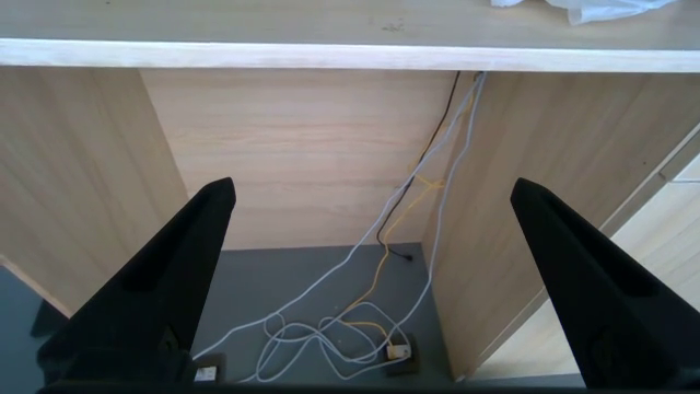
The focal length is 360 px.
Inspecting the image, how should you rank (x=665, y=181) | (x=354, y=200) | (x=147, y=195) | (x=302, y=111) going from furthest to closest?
1. (x=354, y=200)
2. (x=302, y=111)
3. (x=147, y=195)
4. (x=665, y=181)

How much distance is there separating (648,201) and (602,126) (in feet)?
0.403

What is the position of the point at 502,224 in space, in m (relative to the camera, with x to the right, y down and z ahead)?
(0.317, 0.031, 0.774)

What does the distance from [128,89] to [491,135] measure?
763 millimetres

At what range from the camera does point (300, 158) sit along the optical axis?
991 millimetres

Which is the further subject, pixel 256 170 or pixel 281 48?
pixel 256 170

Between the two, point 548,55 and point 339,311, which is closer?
point 548,55

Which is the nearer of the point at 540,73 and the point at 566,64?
the point at 566,64

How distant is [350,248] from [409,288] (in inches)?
9.49

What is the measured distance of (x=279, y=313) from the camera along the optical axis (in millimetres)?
1145

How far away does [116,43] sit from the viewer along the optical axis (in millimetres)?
241

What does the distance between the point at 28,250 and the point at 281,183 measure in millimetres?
618

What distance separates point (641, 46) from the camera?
11.11 inches

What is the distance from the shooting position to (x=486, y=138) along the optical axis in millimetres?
823

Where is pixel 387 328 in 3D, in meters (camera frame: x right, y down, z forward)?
(0.111, 0.364, 1.134)

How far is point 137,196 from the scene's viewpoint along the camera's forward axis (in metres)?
0.765

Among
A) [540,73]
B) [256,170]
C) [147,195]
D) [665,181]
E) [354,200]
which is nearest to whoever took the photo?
[665,181]

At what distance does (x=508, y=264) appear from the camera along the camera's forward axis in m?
0.760

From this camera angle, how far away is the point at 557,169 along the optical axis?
60.2 centimetres

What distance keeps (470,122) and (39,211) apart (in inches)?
33.09

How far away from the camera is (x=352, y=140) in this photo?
37.90 inches

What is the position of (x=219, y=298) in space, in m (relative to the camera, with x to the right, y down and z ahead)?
(-0.418, 0.279, 1.168)

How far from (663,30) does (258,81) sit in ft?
2.310
